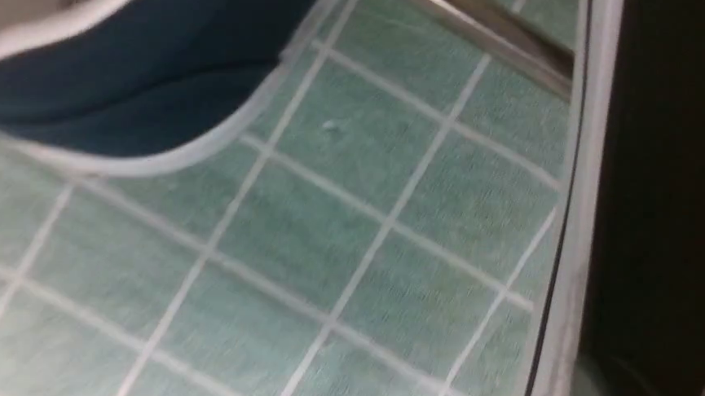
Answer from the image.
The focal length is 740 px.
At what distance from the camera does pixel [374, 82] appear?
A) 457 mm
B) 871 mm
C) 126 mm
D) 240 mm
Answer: D)
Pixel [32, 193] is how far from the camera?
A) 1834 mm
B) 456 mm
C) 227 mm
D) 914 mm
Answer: C)
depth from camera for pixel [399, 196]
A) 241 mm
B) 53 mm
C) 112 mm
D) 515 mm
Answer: A)
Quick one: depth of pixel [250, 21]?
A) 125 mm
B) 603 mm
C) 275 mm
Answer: A)
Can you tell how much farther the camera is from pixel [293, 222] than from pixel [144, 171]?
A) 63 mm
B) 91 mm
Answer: B)
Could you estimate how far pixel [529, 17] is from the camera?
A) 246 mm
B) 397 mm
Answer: A)
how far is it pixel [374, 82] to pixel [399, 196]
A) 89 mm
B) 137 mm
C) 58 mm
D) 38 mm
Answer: D)
